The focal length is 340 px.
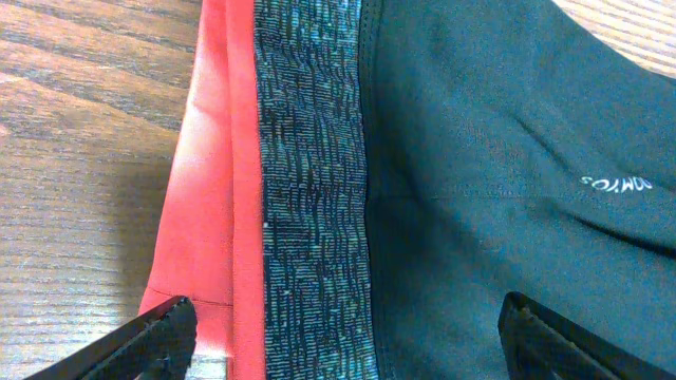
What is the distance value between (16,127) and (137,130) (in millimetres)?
36

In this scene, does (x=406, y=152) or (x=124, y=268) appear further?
(x=406, y=152)

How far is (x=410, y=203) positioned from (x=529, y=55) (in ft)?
0.345

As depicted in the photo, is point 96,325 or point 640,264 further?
point 640,264

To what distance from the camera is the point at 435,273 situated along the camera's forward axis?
6.03 inches

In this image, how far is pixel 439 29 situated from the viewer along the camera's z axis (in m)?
0.164

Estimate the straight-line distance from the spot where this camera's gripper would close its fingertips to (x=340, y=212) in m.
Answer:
0.051

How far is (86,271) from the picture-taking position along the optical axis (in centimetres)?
11.6

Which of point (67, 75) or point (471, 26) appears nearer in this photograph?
point (67, 75)

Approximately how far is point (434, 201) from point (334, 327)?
0.231 ft

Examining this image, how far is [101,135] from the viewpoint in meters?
0.121

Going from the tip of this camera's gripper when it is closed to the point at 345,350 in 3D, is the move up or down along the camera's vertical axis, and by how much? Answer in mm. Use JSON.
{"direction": "down", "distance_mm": 29}

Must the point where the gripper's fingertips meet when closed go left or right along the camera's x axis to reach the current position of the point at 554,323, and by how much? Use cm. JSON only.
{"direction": "right", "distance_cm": 4.6}

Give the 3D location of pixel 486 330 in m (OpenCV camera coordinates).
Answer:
(0.038, 0.037, 0.090)

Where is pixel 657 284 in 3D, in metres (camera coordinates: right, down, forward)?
(0.178, 0.053, 0.192)

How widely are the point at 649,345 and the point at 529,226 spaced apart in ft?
0.337

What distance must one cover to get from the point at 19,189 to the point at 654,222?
0.297 metres

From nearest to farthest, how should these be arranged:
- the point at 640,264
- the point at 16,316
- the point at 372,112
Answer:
1. the point at 16,316
2. the point at 372,112
3. the point at 640,264

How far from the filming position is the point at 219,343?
0.117 m

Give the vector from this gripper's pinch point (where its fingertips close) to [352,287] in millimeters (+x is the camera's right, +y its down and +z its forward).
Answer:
(5, 5, 43)

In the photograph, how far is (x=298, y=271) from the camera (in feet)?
0.412

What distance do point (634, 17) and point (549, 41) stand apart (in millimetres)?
74

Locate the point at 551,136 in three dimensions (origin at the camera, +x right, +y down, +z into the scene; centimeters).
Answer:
(11.1, -2.8, 17.9)

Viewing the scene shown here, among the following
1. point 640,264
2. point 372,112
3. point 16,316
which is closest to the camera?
point 16,316

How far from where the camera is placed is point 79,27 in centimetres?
12.2

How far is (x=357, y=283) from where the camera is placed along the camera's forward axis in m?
0.140

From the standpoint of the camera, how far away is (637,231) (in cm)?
18.9
